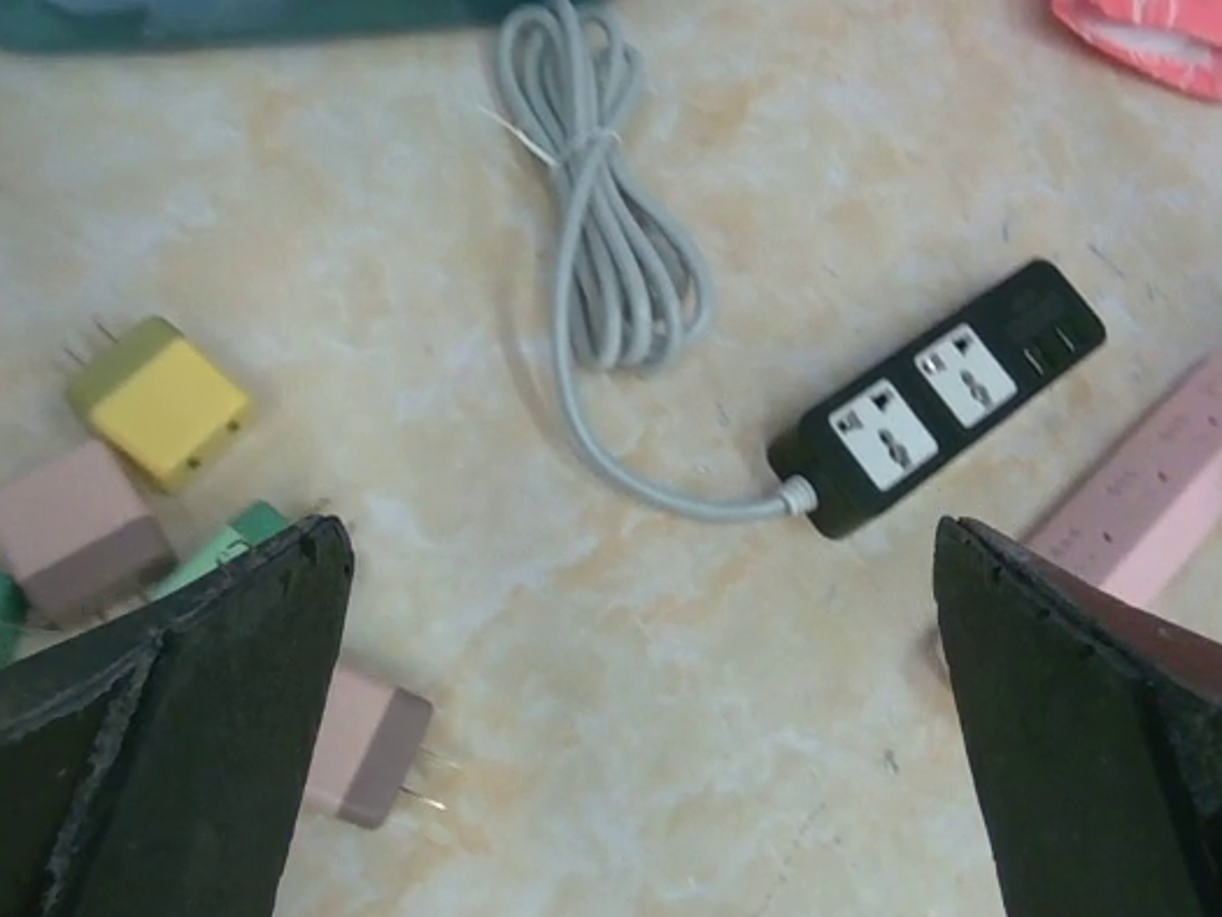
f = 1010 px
**Question:** How wide do my fingers need to spread to hold the plug at (913, 413), in centimetres?
**Answer:** 4.7 centimetres

